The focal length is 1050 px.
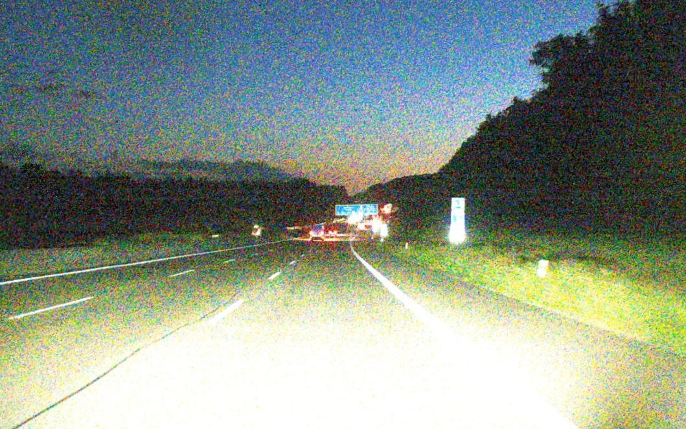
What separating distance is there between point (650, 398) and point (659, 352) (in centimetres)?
431

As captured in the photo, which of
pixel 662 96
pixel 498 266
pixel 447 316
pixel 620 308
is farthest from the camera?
pixel 662 96

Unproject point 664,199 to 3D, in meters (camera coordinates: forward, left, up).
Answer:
(29.91, -9.23, 0.42)

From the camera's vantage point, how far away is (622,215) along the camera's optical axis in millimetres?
34123

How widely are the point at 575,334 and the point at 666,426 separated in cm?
849

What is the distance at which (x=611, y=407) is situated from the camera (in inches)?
382

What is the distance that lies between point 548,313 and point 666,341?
20.5 feet

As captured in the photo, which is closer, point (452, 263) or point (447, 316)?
point (447, 316)

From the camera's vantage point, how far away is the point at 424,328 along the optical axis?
58.6ft

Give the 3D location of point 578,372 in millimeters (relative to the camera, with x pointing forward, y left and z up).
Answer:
(12124, -2737, -1759)

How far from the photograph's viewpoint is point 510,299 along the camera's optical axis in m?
26.8

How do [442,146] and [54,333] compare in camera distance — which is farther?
[442,146]

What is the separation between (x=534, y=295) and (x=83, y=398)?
1700cm

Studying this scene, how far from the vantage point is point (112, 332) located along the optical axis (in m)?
16.5

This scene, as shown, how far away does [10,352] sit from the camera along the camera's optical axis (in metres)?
13.5

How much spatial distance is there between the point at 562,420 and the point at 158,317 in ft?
38.3

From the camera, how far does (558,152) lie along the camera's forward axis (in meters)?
71.9

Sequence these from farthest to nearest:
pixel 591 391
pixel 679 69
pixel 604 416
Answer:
pixel 679 69 > pixel 591 391 > pixel 604 416

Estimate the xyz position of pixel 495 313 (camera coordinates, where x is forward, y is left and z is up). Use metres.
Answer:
(21.74, -3.19, -1.96)

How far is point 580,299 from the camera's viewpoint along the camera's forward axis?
20.8 meters

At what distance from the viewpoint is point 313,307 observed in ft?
76.0

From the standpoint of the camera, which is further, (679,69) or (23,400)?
(679,69)

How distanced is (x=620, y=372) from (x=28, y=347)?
772cm
